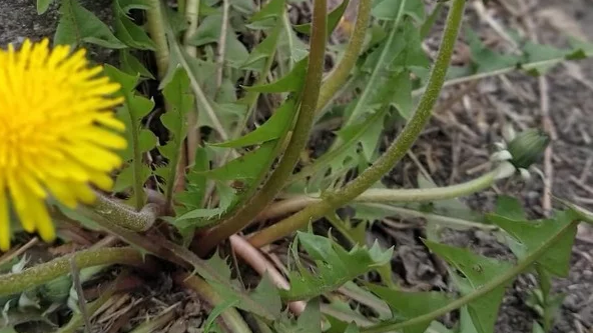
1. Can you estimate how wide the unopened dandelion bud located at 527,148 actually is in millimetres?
11mm
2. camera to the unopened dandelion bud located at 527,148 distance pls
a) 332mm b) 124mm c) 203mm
a)
